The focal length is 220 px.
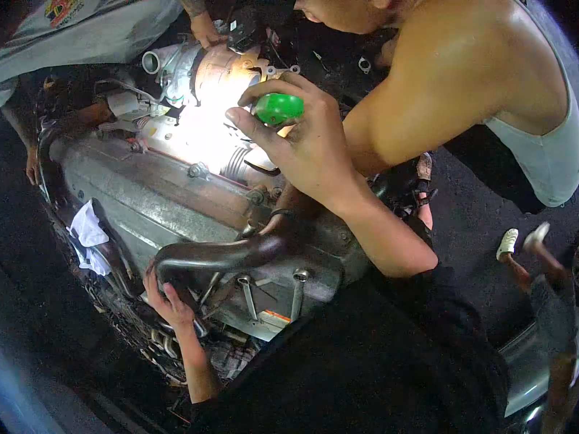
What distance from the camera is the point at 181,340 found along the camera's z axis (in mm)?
354

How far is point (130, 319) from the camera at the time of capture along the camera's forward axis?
943mm

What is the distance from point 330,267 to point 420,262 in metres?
0.165

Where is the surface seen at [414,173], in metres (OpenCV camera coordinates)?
(0.637, -0.226, 0.995)

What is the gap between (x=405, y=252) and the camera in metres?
0.256

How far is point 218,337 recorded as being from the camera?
1.067 m

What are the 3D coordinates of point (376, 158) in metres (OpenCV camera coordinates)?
(0.103, -0.070, 0.241)

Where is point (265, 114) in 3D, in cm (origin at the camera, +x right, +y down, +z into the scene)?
(-2.0, -8.7, 17.3)

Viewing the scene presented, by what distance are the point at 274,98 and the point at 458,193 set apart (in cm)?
125.4

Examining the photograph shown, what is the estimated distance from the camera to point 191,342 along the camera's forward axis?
1.197 ft

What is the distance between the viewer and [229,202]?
1.324 ft

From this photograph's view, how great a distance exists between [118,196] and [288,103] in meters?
0.405

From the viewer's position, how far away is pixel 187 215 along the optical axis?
1.179ft

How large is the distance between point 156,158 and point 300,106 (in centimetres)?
41.0

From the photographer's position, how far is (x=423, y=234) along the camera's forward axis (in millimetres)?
623

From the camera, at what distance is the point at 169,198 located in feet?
1.189

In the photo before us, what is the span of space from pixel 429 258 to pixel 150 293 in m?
0.492

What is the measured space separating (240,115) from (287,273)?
0.263 m
